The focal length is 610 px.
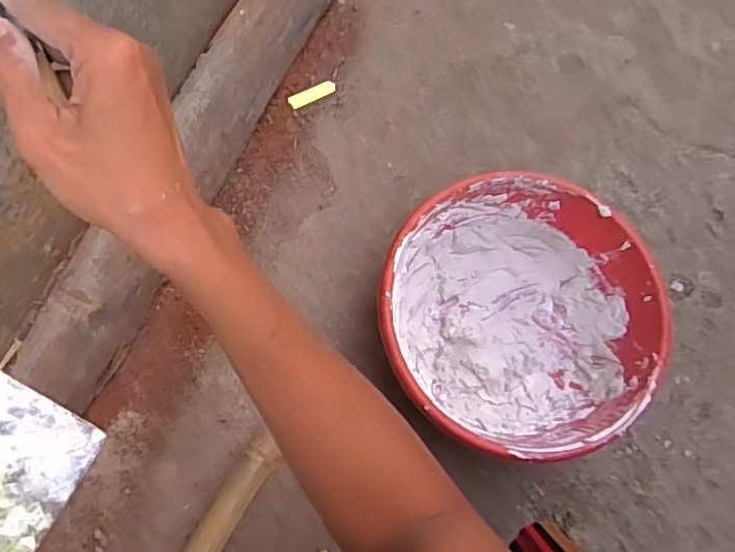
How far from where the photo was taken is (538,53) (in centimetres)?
74.4

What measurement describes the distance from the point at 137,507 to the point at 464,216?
42.5 centimetres

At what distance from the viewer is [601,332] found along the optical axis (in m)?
0.631

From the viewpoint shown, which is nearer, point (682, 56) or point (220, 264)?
point (220, 264)

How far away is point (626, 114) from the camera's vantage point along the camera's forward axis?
0.728 meters

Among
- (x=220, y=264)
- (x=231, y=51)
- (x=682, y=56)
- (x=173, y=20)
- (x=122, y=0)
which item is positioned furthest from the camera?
(x=682, y=56)

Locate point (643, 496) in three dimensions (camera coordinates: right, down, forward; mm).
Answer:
(267, 215, 625)

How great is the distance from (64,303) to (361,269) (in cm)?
29.1

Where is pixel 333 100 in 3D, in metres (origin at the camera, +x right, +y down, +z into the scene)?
(-0.042, -0.203, 0.692)

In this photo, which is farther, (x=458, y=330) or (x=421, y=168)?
(x=421, y=168)

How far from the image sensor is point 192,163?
0.584 meters

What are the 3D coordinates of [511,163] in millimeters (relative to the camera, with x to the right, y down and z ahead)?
(160, -128, 698)

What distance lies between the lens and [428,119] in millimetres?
698

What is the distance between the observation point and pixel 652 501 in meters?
0.623

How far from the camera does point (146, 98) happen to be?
0.819 ft

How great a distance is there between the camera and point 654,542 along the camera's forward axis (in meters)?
0.616

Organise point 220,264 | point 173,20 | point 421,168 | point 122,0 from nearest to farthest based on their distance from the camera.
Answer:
point 220,264, point 122,0, point 173,20, point 421,168

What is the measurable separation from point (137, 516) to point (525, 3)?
0.725 meters

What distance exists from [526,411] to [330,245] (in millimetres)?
257

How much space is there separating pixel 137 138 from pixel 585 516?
1.839 ft

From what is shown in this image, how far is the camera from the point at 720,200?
70.3 centimetres

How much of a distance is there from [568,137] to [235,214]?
39.1 centimetres

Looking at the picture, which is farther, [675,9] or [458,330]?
[675,9]
